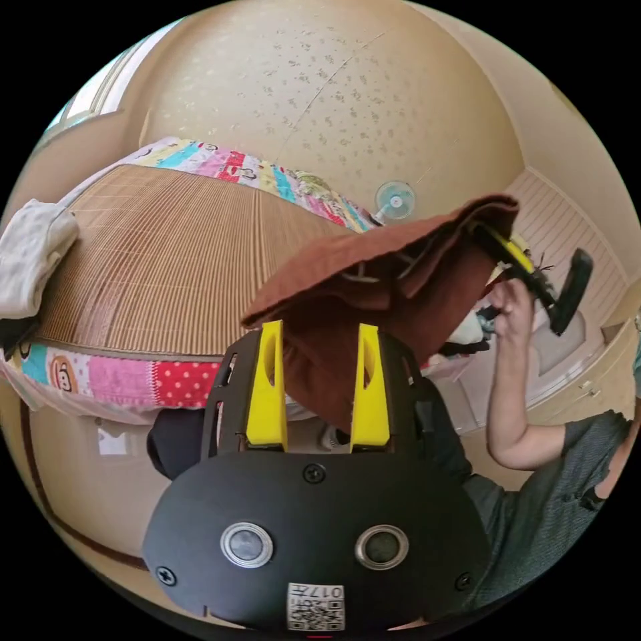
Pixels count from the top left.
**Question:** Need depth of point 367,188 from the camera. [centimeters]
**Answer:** 186.8 centimetres

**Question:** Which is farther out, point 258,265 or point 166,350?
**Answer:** point 258,265

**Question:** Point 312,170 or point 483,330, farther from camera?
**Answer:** point 312,170

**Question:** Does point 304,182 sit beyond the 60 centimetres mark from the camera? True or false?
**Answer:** true

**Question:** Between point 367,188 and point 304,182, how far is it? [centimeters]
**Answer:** 91.6 centimetres

